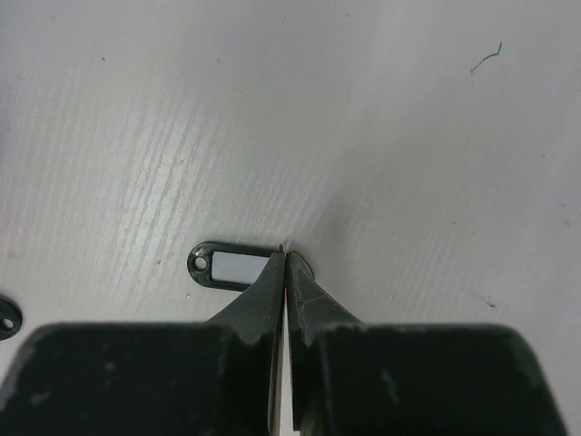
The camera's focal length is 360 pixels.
Depth-wise, which is further back, point (x=445, y=385) or point (x=131, y=94)? Tell me briefly.
Answer: Of point (x=445, y=385) and point (x=131, y=94), the camera is farther from point (x=131, y=94).
Work out how far point (x=230, y=34) is from the camera's viewpoint. I need it in mm. Tell me briefly.
Answer: From where the picture was taken, point (x=230, y=34) is about 150 millimeters away.
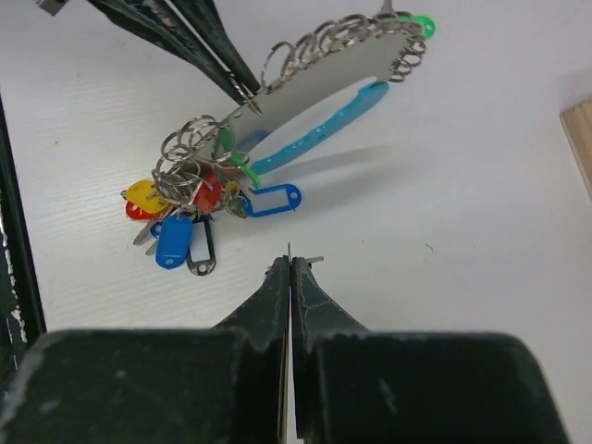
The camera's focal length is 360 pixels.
Work out how far point (x=160, y=71) is from the camera's viewpoint. I need it in mm. Tell me briefly.
Answer: From where the picture was taken, point (x=160, y=71) is about 296 millimeters away.
